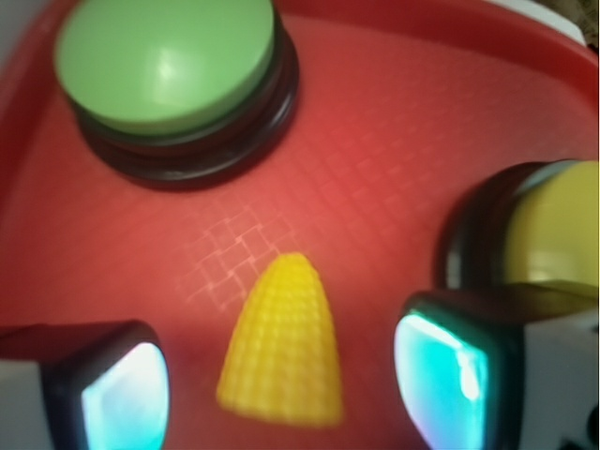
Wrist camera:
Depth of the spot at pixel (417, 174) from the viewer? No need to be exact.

~12 cm

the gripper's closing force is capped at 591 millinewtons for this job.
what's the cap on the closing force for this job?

591 millinewtons

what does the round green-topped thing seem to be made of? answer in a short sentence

it looks like it's made of smooth, hard plastic.

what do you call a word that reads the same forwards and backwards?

a palindrome

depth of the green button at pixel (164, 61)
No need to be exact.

~9 cm

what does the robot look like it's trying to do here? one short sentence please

it seems to be lining up its gripper to grab the yellow cone-shaped piece.

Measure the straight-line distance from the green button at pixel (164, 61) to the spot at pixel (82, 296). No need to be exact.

~9 cm

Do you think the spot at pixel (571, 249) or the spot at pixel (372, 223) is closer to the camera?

the spot at pixel (571, 249)

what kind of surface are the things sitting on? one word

tray

